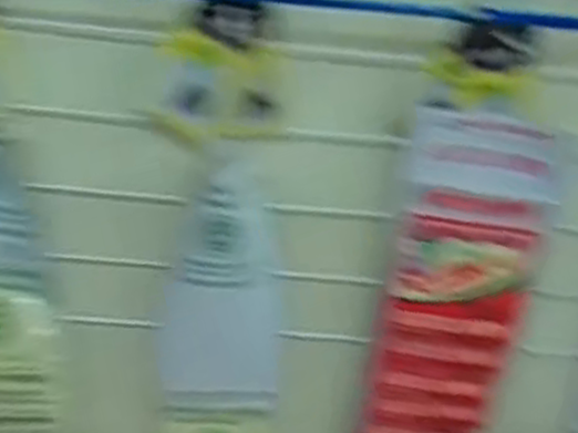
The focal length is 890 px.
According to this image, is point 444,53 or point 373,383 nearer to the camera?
point 444,53

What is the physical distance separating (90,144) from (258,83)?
0.212 meters

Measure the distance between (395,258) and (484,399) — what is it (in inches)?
5.70

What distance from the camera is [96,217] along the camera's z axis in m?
0.668

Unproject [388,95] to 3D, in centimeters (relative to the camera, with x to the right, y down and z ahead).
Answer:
(6.6, -7.9, 59.1)

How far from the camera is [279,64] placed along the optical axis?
0.589 meters

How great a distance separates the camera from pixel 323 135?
0.616 m

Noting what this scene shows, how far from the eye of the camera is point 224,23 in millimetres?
567

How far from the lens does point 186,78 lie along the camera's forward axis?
0.588m

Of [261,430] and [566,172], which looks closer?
[566,172]

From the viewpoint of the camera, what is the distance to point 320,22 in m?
0.570

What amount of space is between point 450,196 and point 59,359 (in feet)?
1.065

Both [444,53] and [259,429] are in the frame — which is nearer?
[444,53]

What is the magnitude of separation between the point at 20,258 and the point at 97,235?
0.058 metres

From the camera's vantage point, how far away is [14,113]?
61.5 cm

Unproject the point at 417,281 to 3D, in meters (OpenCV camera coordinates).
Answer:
(0.096, 0.049, 0.655)

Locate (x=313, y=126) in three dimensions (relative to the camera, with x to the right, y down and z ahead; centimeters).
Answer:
(1.8, -6.1, 61.4)

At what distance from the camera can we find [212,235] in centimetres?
63.1

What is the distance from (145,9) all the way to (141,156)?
21.2cm

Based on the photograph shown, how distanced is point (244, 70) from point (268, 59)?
0.018m

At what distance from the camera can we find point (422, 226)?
2.085ft
